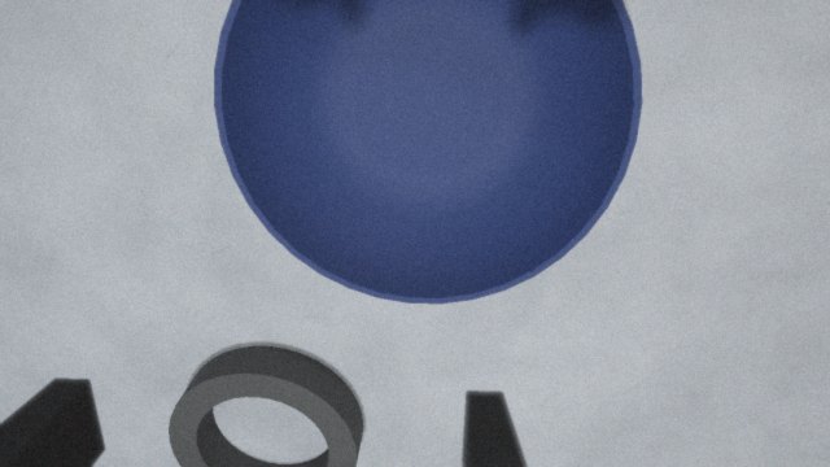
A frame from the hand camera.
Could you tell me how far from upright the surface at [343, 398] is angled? 0°
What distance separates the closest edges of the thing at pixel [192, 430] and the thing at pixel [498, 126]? 3 inches
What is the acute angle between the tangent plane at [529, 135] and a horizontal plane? 30°
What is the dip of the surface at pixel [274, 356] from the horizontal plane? 90°
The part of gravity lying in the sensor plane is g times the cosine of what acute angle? 65°
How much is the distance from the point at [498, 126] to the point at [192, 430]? 9 inches
